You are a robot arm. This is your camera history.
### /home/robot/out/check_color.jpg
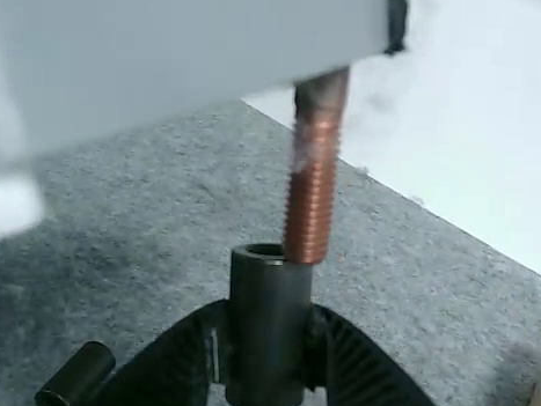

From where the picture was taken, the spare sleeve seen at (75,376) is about 9.2 inches away.
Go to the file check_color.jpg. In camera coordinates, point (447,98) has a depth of 18.1 inches.
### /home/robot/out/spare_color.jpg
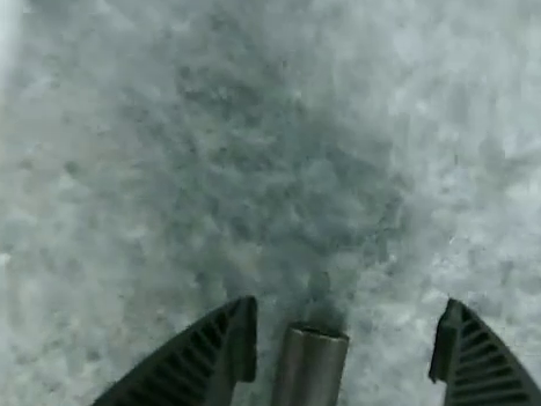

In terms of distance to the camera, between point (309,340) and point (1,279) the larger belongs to point (1,279).
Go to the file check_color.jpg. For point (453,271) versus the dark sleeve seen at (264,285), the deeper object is point (453,271).
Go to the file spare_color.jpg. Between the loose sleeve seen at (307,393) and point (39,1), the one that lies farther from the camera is point (39,1).
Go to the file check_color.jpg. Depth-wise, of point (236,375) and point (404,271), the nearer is point (236,375).
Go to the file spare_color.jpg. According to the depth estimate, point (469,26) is 6.0 inches from the camera.
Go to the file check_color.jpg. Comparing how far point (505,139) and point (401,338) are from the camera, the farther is point (505,139).
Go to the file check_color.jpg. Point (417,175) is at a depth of 19.6 inches.
